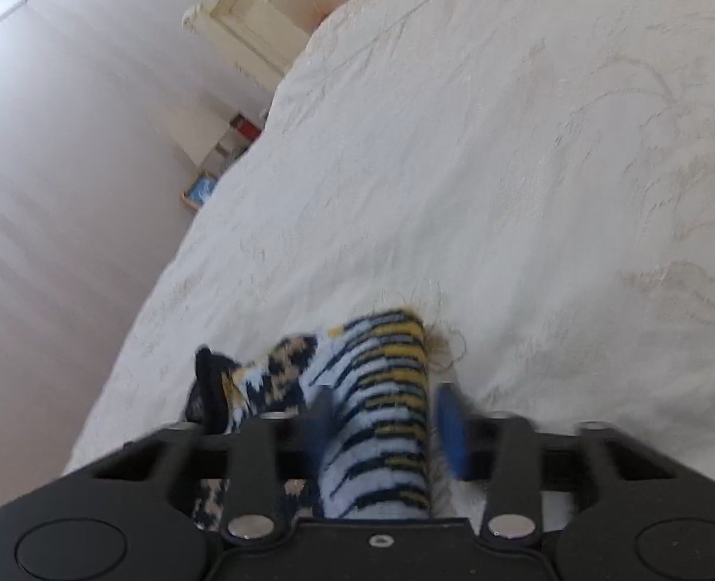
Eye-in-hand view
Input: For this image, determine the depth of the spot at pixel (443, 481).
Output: Maybe 12.3 cm.
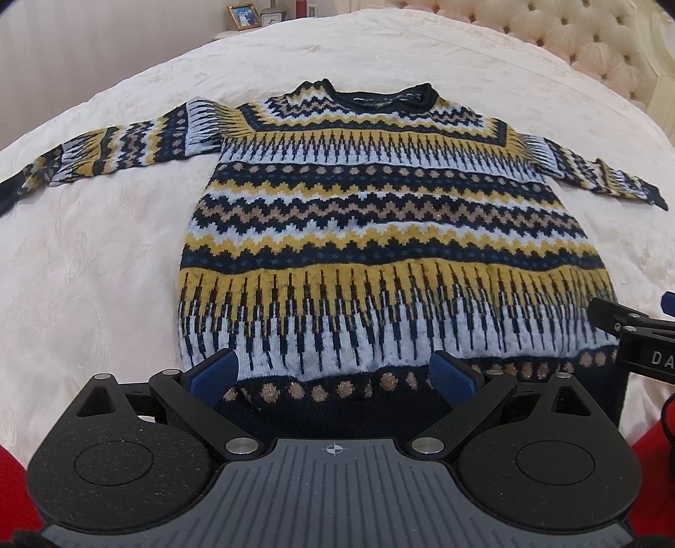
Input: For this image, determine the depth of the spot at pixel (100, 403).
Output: Maybe 7.3 cm.
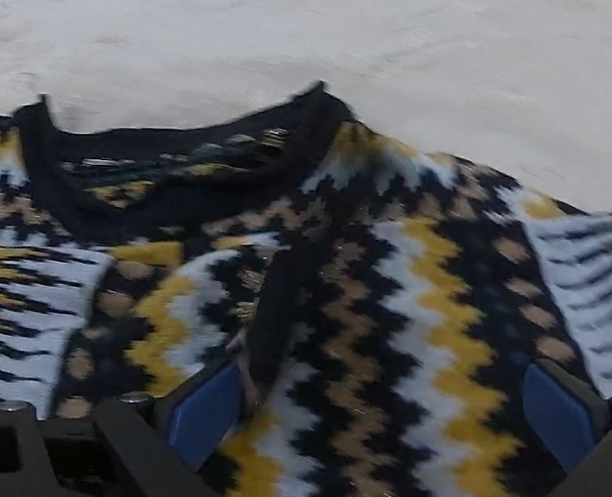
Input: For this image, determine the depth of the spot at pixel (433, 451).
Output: Maybe 16.8 cm.
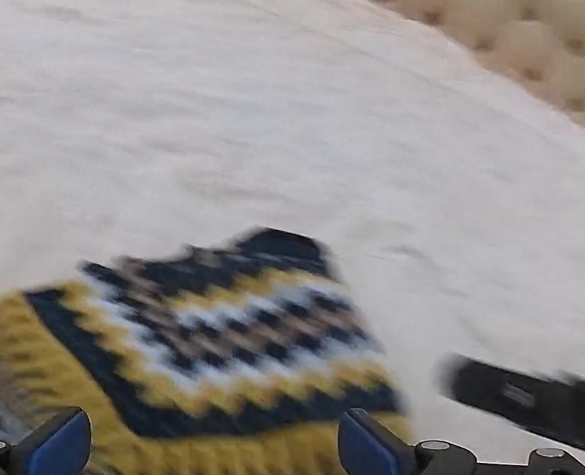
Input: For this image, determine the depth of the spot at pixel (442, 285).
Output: Maybe 48.0 cm.
